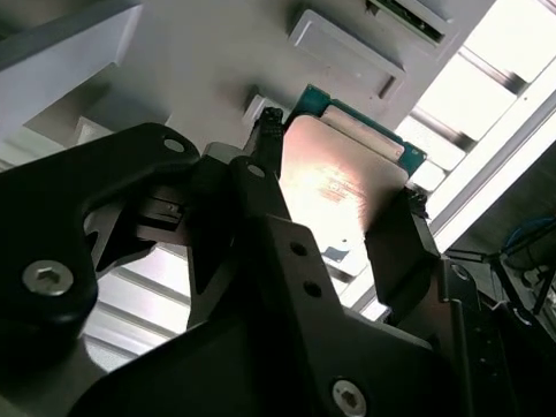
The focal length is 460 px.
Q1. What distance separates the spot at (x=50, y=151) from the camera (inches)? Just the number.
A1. 10.8

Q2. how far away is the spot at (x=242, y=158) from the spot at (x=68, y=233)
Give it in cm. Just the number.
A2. 4.9

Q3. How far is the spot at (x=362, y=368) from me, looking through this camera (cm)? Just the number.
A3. 6.8

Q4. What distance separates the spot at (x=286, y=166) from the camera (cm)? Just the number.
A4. 14.3

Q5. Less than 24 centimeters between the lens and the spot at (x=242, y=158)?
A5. yep

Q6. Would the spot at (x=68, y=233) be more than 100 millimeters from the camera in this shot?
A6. nope

